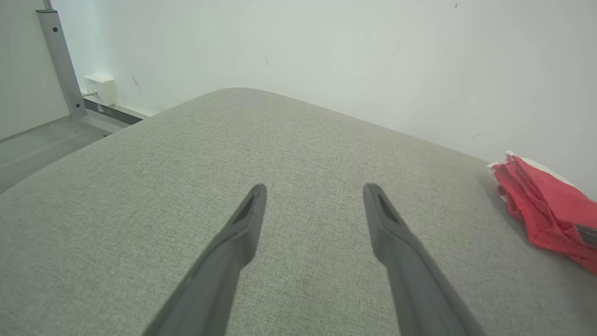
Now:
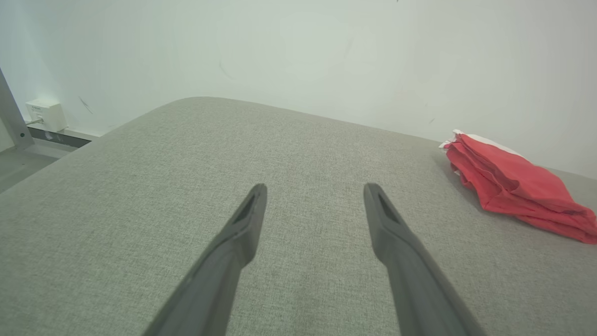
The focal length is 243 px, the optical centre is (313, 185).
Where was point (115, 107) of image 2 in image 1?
[163, 89]
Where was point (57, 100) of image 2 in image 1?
[111, 76]
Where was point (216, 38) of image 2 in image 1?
[265, 30]
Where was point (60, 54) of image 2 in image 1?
[118, 33]
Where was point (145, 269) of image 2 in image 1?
[180, 257]
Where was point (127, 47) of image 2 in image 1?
[180, 32]
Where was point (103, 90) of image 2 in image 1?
[154, 72]
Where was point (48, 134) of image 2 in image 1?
[100, 107]
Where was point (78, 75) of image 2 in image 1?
[133, 55]
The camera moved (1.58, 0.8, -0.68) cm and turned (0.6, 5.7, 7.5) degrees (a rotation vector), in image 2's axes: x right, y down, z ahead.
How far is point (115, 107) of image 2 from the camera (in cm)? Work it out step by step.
Same point in image 1: (163, 89)
Lens distortion: too large to triangulate
Estimated depth: about 72.9 cm
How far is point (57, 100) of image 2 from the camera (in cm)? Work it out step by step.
Same point in image 1: (111, 76)
Lens distortion: too large to triangulate
Estimated depth: about 73.9 cm
